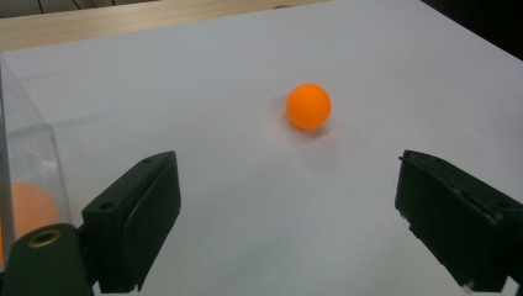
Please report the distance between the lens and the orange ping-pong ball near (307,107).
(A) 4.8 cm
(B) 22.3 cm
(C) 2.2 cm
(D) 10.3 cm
B
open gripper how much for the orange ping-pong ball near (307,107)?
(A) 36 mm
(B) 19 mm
A
